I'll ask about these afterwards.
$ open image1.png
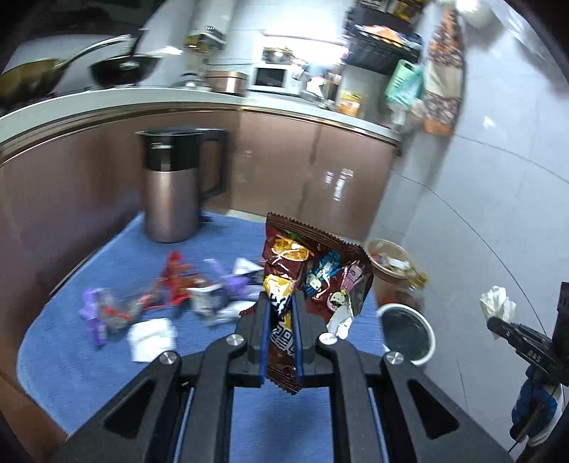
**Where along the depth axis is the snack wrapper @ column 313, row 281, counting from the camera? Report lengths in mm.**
141

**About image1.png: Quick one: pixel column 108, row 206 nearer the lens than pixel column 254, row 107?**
yes

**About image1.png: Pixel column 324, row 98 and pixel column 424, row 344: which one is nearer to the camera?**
pixel column 424, row 344

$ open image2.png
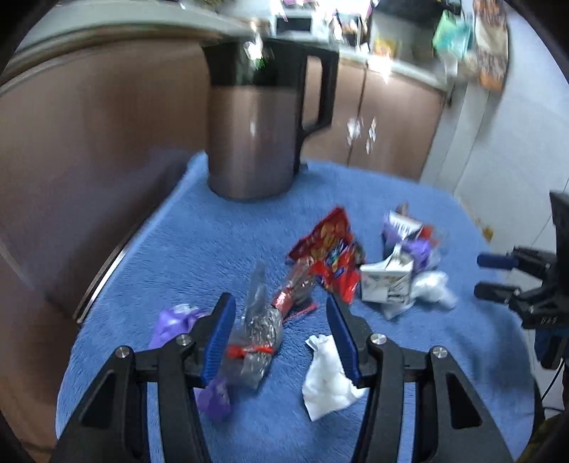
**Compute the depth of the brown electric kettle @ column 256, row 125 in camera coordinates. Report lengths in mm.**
252

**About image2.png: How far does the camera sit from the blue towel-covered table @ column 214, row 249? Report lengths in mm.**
247

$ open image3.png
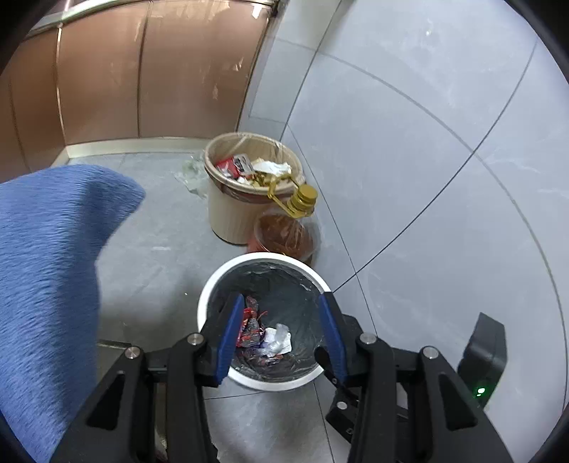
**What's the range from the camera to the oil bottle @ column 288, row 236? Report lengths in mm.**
509

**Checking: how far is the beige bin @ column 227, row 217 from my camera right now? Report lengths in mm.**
592

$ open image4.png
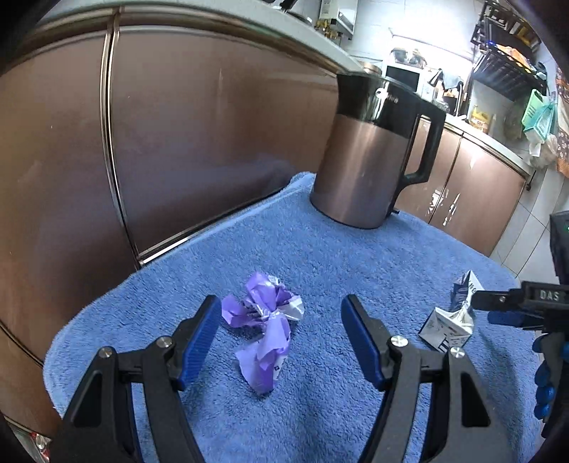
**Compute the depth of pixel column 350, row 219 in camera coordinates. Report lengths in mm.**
337

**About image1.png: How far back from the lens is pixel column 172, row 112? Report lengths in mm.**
549

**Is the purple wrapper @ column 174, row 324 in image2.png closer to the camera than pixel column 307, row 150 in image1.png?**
yes

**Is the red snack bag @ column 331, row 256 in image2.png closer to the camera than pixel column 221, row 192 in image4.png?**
yes

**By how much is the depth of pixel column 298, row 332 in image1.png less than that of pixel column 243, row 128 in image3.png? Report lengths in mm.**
694

